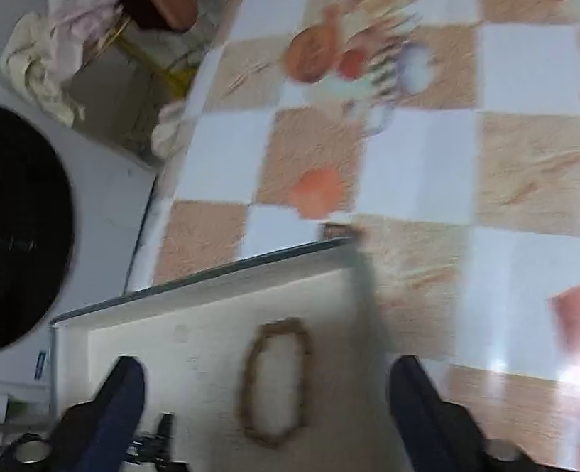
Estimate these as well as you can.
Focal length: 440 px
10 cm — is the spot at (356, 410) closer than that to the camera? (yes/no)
No

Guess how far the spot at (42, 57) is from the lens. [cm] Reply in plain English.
The spot at (42, 57) lies at roughly 65 cm from the camera.

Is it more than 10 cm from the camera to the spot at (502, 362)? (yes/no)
Yes

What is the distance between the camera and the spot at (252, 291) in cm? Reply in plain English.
In this image, the depth of the spot at (252, 291) is roughly 23 cm.

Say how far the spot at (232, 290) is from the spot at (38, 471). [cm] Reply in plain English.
The real-world distance between the spot at (232, 290) and the spot at (38, 471) is approximately 17 cm.

